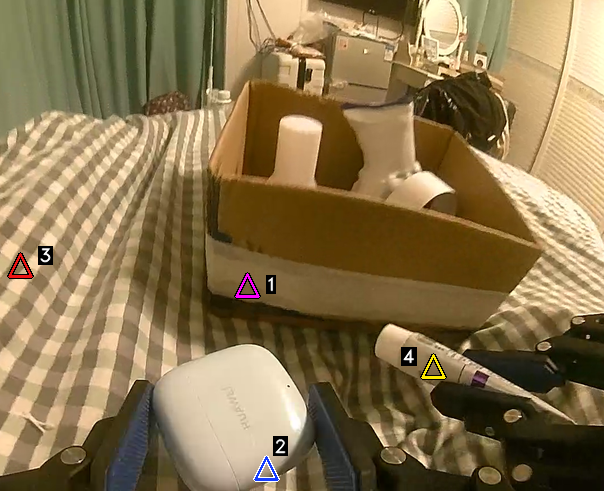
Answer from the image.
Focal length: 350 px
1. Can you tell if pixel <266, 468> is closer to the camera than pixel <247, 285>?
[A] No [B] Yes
B
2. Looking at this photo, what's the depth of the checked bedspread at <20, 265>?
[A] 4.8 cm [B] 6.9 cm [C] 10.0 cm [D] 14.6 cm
D
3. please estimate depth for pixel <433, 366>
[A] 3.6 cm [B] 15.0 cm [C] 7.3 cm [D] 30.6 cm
B
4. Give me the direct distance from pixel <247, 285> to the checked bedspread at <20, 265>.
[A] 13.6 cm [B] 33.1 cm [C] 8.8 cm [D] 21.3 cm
A
